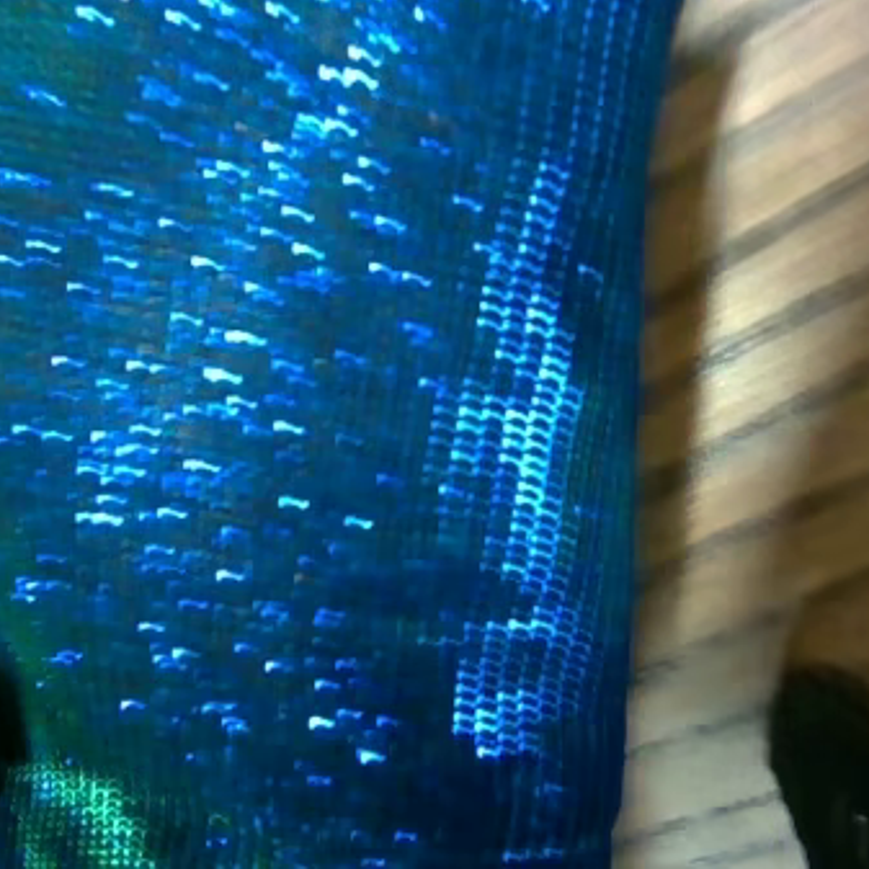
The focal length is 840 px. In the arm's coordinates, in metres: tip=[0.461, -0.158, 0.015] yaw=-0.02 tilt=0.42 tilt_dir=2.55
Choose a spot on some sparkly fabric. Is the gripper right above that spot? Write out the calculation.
Sparkly fabric: pixel (107, 241)
Spot straight below the gripper: (415, 669)
Error right in the picture ≈ -0.039 m
Error up in the picture ≈ 0.051 m
Picture right, in the arm's axes = (cos(yaw), sin(yaw)) = (cos(-0.02), sin(-0.02)) = (1.000, -0.020)
Picture up, in the arm's axes = (-sin(yaw), cos(yaw)) = (0.020, 1.000)
Move = error right * picture right + error up * picture up = -0.039 * (1.000, -0.020) + 0.051 * (0.020, 1.000) = (-0.038, 0.052) m
Goal = tip + move = (0.461, -0.158) + (-0.038, 0.052) = (0.423, -0.106) m
Distance to move = sqrt((-0.038)^2 + 0.052^2) = 0.064 m
Lined up (within 0.02 m)? 0.064 >= 0.02, so no
